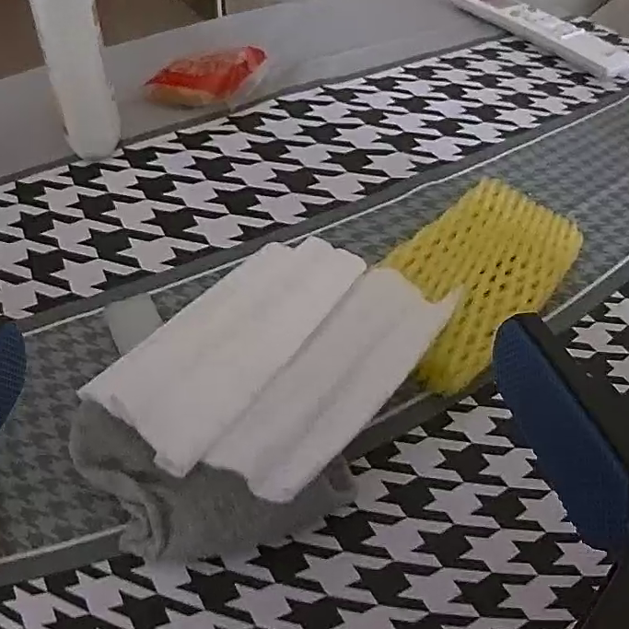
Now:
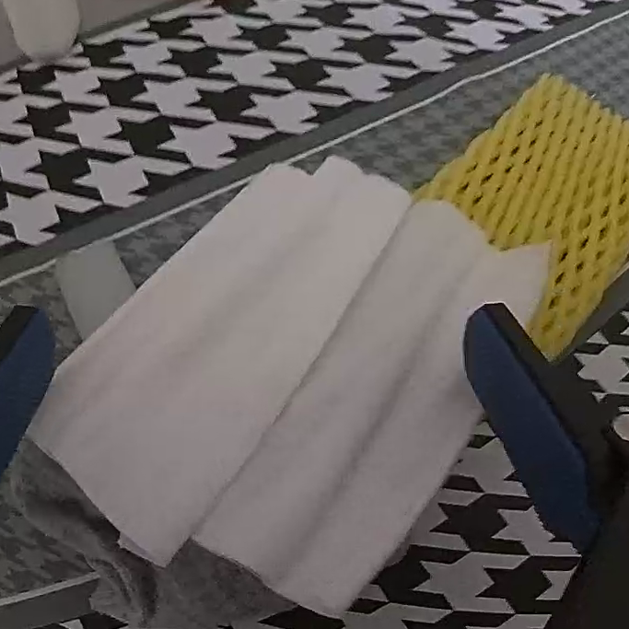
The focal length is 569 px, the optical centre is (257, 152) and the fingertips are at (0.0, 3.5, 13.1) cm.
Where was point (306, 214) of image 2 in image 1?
[289, 273]
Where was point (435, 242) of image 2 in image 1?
[381, 296]
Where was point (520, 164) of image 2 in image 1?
[456, 245]
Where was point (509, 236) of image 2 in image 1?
[441, 295]
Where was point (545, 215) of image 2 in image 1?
[472, 281]
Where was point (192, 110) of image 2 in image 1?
[210, 205]
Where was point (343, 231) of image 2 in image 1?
[314, 285]
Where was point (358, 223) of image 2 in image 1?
[325, 281]
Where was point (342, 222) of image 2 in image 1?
[312, 281]
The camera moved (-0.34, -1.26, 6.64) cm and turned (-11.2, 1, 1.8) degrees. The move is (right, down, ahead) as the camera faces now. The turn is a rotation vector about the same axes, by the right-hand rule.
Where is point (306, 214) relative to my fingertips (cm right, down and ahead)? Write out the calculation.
Match in image 1: (289, 273)
Lens distortion: small
With the camera's turn undone = (289, 273) rotated by (11.2, -1, -1.8) degrees = (280, 159)
Shift in y = 159 − 214 = -55 px
Pixels from centre = 159 − 152 = 7 px
Depth = (focal length × move down − pixels from centre × move ahead) ÷ shift = (569 × (-1.26) − 7 × 6.64) ÷ (-55) = (-716.94 − 46.48) ÷ (-55) = -763.42 ÷ (-55) = 13.9 cm
Right of the camera = (x − centre x) × depth ÷ focal length = (306 − 257) × 13.9 ÷ 569 = 1.2 cm
Down from the camera = (y − centre y) × depth ÷ focal length = (214 − 152) × 13.9 ÷ 569 = 1.5 cm
Offset = (right, down, depth) − fingertips = (1.2, 1.5, 13.9) − (0.0, 3.5, 13.1) = (1.2, -2.0, 0.8) cm
Between the fingers? maybe
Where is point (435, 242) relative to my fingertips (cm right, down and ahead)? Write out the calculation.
Match in image 1: (381, 296)
Lens distortion: small
With the camera's turn undone = (381, 296) rotated by (11.2, -1, -1.8) degrees = (370, 178)
Shift in x = 370 − 435 = -65 px
Pixels from centre = 370 − 257 = 113 px
Depth = (focal length × move right − pixels from centre × move ahead) ÷ shift = (569 × (-0.34) − 113 × 6.64) ÷ (-65) = (-193.46 − 750.32) ÷ (-65) = -943.78 ÷ (-65) = 14.5 cm
Right of the camera ≈ 4.7 cm
Down from the camera ≈ 2.4 cm
Offset = (right, down, depth) − fingertips = (4.7, 2.4, 14.5) − (0.0, 3.5, 13.1) = (4.7, -1.1, 1.4) cm
Between the fingers? no
